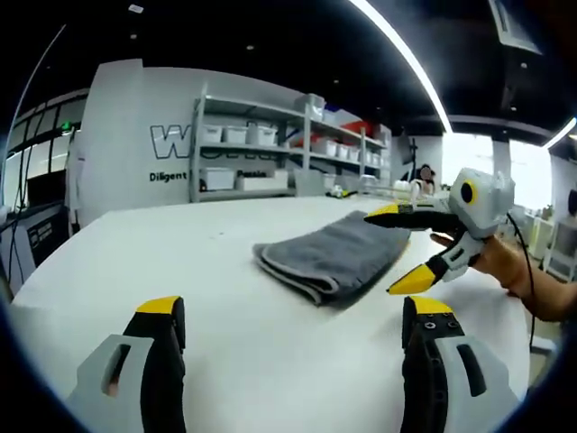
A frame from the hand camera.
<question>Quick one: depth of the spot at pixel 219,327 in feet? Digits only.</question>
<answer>0.5</answer>
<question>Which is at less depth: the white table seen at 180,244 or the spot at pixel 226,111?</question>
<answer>white table seen at 180,244</answer>
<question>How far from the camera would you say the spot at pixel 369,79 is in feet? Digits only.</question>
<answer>8.9</answer>
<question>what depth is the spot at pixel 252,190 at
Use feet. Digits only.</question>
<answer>8.0</answer>
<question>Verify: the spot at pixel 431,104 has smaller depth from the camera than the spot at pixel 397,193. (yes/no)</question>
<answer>no</answer>
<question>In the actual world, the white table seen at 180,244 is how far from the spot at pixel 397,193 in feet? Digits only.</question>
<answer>3.8</answer>
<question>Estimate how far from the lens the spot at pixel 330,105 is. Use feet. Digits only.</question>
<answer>12.4</answer>
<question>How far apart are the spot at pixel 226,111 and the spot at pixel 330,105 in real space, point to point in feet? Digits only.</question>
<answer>8.4</answer>
